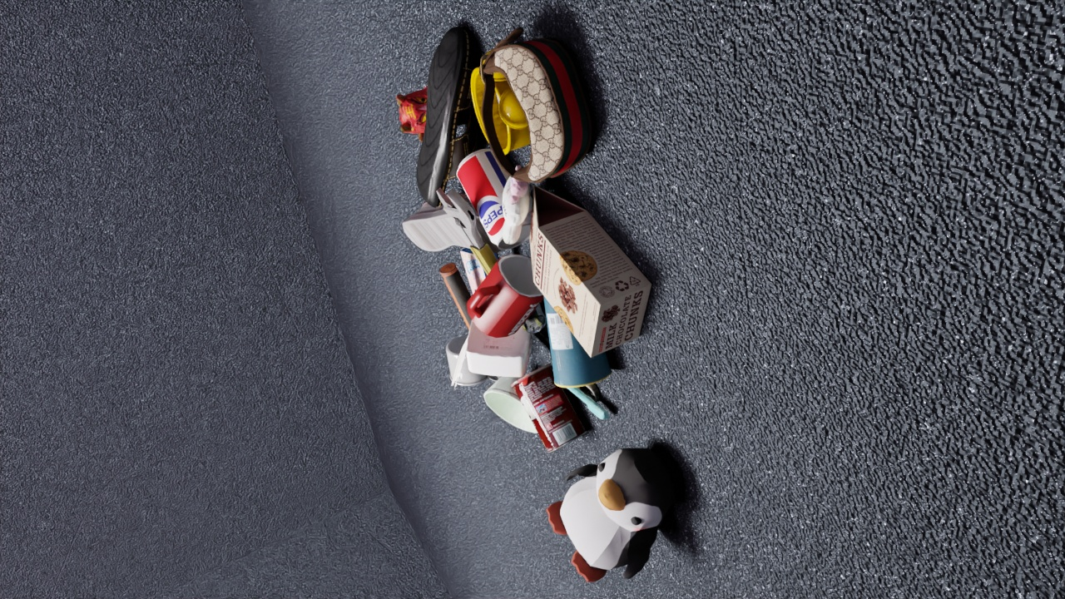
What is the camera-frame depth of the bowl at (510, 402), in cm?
127.3
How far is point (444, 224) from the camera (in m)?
1.163
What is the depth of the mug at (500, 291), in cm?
109.8
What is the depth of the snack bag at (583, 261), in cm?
93.1
